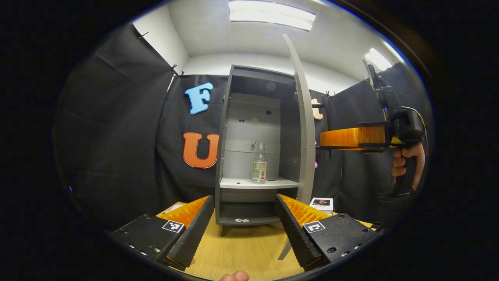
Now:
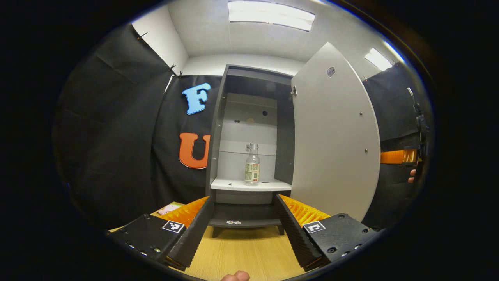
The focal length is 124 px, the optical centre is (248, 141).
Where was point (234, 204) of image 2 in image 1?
[240, 203]
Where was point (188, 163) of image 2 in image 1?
[192, 163]
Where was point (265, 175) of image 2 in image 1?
[271, 173]
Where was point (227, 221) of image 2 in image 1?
[236, 220]
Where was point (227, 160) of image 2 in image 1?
[233, 160]
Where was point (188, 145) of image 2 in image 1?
[192, 145]
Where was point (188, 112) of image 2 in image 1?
[191, 112]
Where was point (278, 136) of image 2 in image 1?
[281, 135]
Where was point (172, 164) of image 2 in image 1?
[176, 164]
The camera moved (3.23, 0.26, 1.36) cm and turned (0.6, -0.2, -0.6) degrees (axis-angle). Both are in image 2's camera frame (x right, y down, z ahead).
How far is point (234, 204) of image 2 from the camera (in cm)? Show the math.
In image 1: (240, 203)
Lens distortion: too large to triangulate
Depth ~ 63.9 cm
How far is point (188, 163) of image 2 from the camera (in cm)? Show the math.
In image 1: (192, 163)
Lens distortion: too large to triangulate
Depth ~ 84.8 cm
